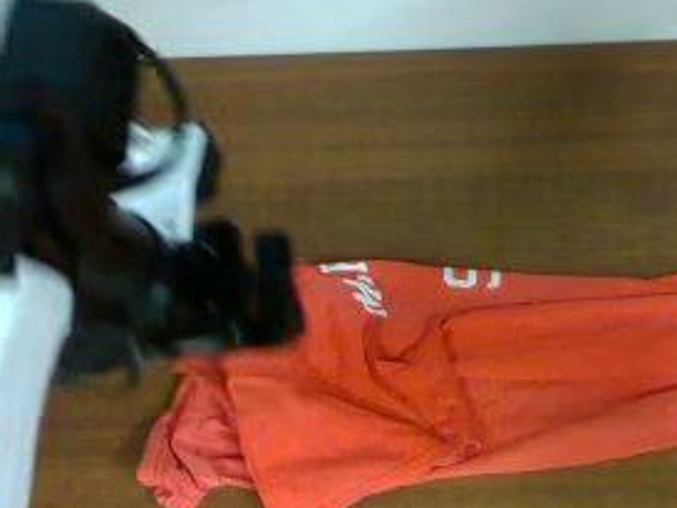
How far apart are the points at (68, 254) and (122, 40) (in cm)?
12.3
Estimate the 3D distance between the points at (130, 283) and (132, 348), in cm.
6.3
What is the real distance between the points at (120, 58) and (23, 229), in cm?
13.9
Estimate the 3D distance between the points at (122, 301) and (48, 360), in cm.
9.0
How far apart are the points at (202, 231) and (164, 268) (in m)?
0.04
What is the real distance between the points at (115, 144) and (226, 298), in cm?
10.0
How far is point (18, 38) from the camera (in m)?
0.49
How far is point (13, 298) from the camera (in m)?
0.41
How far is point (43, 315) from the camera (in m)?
0.43
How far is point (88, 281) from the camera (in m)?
0.51
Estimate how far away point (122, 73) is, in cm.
51.6
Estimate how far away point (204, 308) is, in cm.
58.0
